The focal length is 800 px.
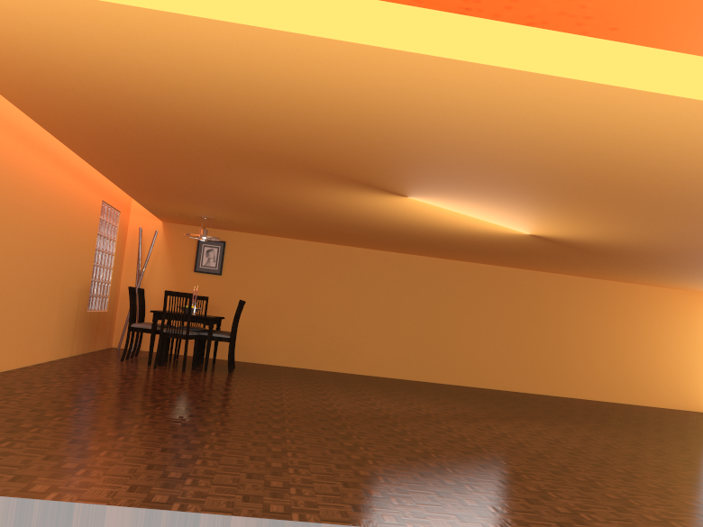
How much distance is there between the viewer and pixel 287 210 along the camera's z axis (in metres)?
7.87

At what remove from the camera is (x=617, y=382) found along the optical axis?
439 inches

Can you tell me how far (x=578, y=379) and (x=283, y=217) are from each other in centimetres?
515

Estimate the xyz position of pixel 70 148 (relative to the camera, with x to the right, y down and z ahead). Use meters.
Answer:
(-2.02, -0.83, 5.89)

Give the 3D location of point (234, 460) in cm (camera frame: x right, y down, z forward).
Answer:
(-55, 93, 376)

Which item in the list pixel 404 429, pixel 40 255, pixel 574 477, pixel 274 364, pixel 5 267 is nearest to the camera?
pixel 574 477

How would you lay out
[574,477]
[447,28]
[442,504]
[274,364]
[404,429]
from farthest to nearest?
[274,364] > [404,429] > [574,477] > [442,504] > [447,28]

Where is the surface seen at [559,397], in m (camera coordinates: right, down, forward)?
(2.86, 1.85, 10.82)

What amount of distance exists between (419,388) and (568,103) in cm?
663

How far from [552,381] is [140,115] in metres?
8.04

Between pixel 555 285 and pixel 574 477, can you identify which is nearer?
pixel 574 477

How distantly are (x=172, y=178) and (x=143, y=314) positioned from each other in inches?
123

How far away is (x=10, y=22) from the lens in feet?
10.5

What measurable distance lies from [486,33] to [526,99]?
1.47 ft

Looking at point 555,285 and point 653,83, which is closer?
point 653,83

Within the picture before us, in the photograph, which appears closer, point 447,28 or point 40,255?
point 447,28

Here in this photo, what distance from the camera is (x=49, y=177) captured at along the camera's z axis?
6.96 metres

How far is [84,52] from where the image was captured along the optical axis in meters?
3.47

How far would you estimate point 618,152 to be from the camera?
3.97 m

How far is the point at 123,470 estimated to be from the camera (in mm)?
3292

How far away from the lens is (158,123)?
469 cm

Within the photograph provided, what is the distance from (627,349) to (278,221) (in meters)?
5.53

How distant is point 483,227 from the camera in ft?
24.1
